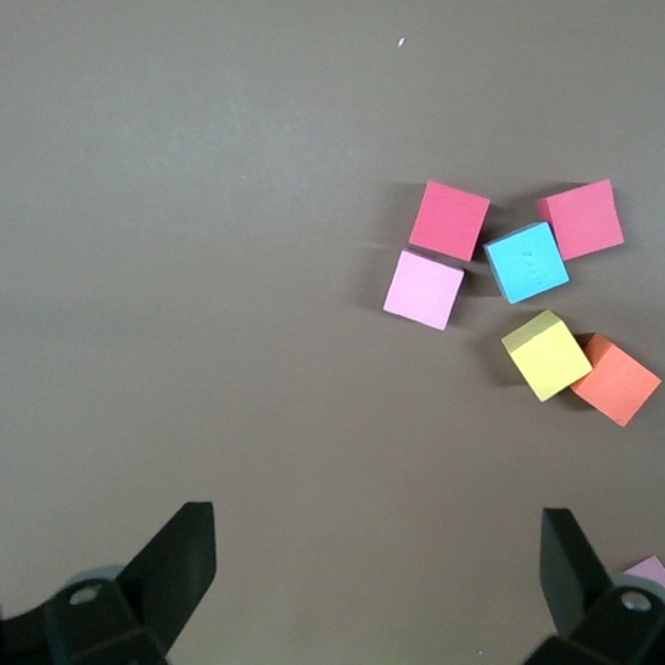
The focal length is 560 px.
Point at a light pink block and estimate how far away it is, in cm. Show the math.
Location: (427, 285)
Opposite edges: (393, 279), (454, 300)
Size in the image = √((454 - 393)² + (300 - 279)²) = 65 px
Physical size ≈ 6.1 cm
Depth = focal length · physical size / size in the image = 560 · 6.1 / 65 = 52.6 cm
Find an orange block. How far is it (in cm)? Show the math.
Location: (618, 385)
Opposite edges: (591, 405), (629, 356)
Size in the image = √((629 - 591)² + (405 - 356)²) = 62 px
Physical size ≈ 6.0 cm
Depth = focal length · physical size / size in the image = 560 · 6.0 / 62 = 54.2 cm
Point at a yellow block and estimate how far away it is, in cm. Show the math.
Location: (545, 349)
Opposite edges: (527, 324), (567, 385)
Size in the image = √((567 - 527)² + (385 - 324)²) = 73 px
Physical size ≈ 7.3 cm
Depth = focal length · physical size / size in the image = 560 · 7.3 / 73 = 56.0 cm
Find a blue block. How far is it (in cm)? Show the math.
Location: (526, 262)
Opposite edges: (495, 275), (558, 250)
Size in the image = √((558 - 495)² + (275 - 250)²) = 68 px
Physical size ≈ 6.2 cm
Depth = focal length · physical size / size in the image = 560 · 6.2 / 68 = 51.1 cm
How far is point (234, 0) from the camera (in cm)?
53.9
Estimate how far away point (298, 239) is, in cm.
58.0
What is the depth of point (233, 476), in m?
0.633
